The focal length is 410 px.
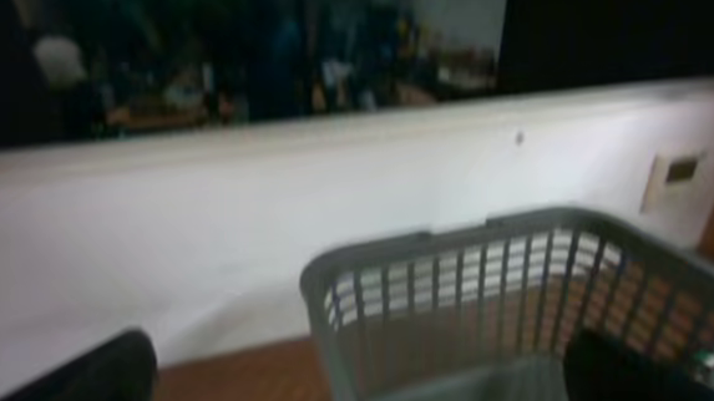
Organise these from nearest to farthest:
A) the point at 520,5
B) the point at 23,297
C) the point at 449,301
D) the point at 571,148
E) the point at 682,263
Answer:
the point at 682,263, the point at 449,301, the point at 23,297, the point at 520,5, the point at 571,148

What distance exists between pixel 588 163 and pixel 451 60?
1.153 ft

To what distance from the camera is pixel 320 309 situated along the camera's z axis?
0.398 metres

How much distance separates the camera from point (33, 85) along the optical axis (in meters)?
0.547

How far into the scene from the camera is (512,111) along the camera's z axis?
0.699 m

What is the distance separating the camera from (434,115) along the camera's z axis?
2.211ft

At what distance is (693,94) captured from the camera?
787 millimetres

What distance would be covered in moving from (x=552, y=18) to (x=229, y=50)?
0.542 meters

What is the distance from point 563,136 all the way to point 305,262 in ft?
1.719

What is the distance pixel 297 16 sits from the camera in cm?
59.8

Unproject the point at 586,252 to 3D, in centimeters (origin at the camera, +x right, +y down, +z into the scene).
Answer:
(33.1, 7.5, 56.9)

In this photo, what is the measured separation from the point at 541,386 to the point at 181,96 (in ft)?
2.237

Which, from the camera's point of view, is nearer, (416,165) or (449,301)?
(449,301)

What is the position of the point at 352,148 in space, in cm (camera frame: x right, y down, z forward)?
(-0.7, -8.2, 64.5)

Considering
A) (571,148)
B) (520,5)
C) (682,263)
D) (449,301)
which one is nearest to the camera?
(682,263)

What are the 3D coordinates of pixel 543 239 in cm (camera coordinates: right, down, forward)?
(26.7, 5.6, 56.7)

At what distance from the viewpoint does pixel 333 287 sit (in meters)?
0.465

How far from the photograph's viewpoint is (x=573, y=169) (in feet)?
2.532

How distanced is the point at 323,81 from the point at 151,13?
24.9 cm

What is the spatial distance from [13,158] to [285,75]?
0.386 metres

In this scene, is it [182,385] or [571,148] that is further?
[571,148]

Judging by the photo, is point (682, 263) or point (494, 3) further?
point (494, 3)

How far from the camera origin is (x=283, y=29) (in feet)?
1.968
